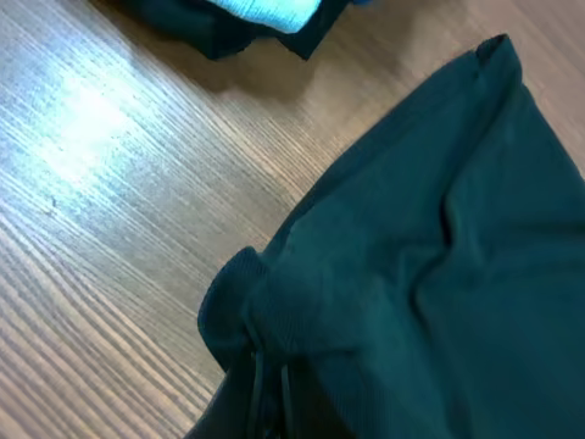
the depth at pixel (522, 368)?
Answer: It's 309mm away.
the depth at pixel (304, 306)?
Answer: It's 247mm away.
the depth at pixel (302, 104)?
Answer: It's 281mm away.
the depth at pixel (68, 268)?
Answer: It's 224mm away.
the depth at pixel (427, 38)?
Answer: It's 321mm away.
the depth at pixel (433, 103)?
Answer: It's 308mm away.
